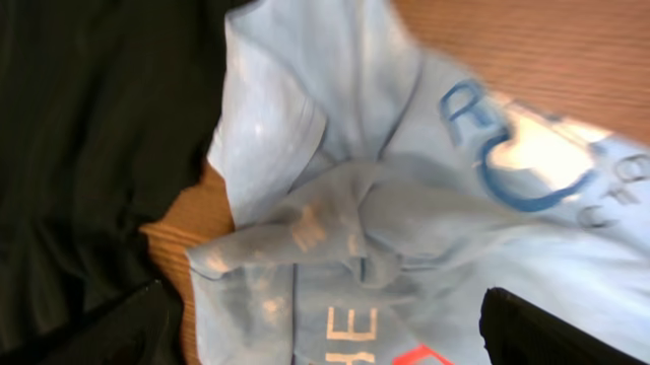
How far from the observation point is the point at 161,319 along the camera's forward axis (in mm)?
95

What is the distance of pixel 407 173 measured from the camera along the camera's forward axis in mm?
198

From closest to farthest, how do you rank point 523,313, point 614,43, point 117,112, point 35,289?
point 523,313, point 614,43, point 117,112, point 35,289

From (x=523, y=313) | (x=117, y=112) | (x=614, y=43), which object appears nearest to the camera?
(x=523, y=313)

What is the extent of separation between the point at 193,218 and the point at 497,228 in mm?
208

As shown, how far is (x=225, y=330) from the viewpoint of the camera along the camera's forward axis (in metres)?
0.209

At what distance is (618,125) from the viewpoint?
177 mm

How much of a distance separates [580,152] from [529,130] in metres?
0.029

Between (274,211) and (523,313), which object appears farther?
(274,211)

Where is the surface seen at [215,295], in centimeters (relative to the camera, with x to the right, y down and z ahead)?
(-6.7, 6.8, 19.9)

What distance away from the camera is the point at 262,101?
0.177 m

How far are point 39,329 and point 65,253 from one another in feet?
0.241

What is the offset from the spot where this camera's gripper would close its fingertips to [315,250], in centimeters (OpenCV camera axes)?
(-0.6, 0.5, 9.5)

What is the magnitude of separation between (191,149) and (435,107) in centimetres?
15.7

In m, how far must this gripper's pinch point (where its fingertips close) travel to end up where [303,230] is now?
0.095

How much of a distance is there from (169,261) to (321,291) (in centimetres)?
12.6

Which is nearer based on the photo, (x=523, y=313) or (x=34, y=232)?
(x=523, y=313)

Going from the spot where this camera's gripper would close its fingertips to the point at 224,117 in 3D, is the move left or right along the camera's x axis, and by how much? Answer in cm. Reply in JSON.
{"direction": "left", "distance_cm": 5.4}

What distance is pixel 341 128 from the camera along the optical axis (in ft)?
0.629

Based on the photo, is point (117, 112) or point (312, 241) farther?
point (117, 112)

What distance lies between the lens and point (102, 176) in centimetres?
23.2

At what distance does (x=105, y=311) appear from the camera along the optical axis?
7.2 cm

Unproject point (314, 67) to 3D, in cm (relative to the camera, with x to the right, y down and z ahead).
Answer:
(-0.7, -6.5, 18.4)

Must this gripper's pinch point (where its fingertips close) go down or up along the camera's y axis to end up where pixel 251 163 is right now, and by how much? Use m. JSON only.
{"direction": "up", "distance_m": 0.045}

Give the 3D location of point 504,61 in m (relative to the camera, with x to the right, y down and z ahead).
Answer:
(0.103, -0.071, 0.189)

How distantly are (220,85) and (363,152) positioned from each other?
0.100 m

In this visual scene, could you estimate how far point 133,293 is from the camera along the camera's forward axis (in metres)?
0.081
